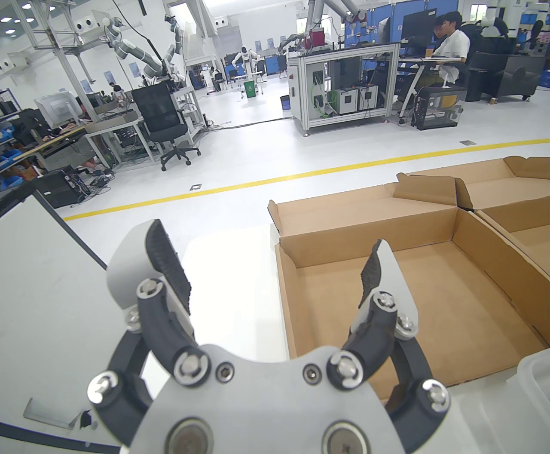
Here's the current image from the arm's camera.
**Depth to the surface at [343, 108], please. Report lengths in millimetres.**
2800 millimetres

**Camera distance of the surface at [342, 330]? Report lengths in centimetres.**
27.6 centimetres

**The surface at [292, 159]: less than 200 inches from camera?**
yes

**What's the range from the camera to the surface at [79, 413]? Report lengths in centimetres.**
34.9 centimetres

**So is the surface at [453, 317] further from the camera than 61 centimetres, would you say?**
no

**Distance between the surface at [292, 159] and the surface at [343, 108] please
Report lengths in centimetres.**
119.7 centimetres

